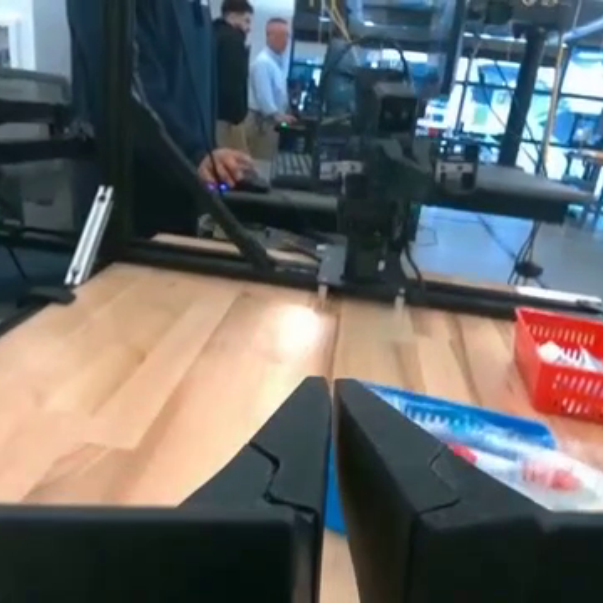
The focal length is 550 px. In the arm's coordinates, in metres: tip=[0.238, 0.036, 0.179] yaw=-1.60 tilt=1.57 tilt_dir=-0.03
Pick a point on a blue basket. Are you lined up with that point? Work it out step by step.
Blue basket: pixel (444, 409)
Spot straight below the gripper: below the picture
Gap right in the picture ≈ 0.116 m
Gap up in the picture ≈ 0.238 m
Picture right, in the arm's axes = (cos(yaw), sin(yaw)) = (cos(-1.60), sin(-1.60)) = (-0.029, -1.000)
Picture up, in the arm's axes = (-sin(yaw), cos(yaw)) = (1.000, -0.029)
Move = gap right × picture right + gap up × picture up = 0.116 × (-0.029, -1.000) + 0.238 × (1.000, -0.029) = (0.235, -0.123) m
Goal = tip + move = (0.238, 0.036) + (0.235, -0.123) = (0.473, -0.087) m
Distance to move = √(0.235² + (-0.123)²) = 0.265 m
Lined up (within 0.02 m)? 0.265 ≥ 0.02, so no
